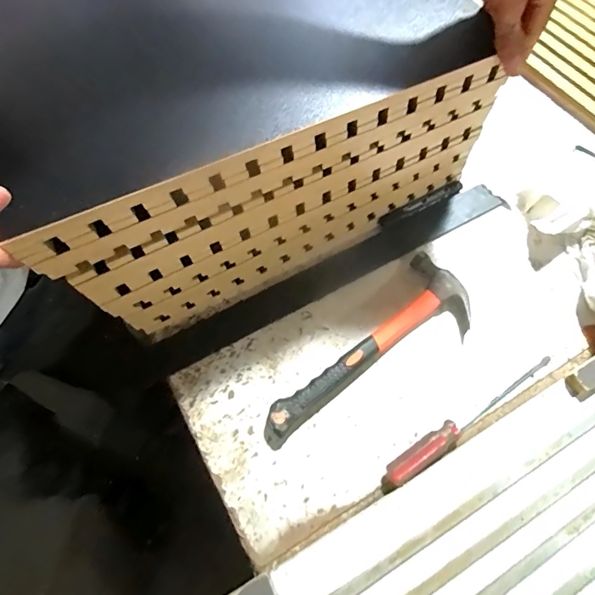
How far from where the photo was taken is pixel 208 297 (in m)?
0.479

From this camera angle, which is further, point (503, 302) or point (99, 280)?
point (503, 302)

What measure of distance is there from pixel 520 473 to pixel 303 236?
1.063 feet

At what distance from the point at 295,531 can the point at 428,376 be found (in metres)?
0.206

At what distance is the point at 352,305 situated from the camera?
50.0cm

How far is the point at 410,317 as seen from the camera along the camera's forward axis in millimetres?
464

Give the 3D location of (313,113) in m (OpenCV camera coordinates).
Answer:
(0.013, -0.146, 0.319)

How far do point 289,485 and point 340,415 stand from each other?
0.275 feet

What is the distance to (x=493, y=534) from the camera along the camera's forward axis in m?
0.375

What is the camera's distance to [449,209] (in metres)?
0.534

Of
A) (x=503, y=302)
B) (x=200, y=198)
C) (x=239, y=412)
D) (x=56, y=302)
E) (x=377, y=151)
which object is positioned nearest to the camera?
(x=200, y=198)

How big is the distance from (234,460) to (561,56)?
76.1cm

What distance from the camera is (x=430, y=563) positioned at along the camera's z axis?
0.371 meters

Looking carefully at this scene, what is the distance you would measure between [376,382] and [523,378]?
0.164 meters

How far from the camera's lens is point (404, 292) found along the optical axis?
0.494 metres

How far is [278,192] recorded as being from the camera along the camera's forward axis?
1.232 feet

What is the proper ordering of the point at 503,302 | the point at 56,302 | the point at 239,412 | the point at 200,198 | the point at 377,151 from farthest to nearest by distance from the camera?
the point at 56,302 > the point at 503,302 > the point at 239,412 > the point at 377,151 > the point at 200,198

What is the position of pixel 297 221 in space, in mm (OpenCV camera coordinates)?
(1, -80, 430)

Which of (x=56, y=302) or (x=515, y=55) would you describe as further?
(x=56, y=302)

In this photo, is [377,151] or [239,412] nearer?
[377,151]

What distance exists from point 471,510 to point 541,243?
1.107 feet

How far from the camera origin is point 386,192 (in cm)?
47.9

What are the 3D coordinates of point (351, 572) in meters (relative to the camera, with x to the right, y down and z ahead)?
(0.047, 0.237, 0.370)
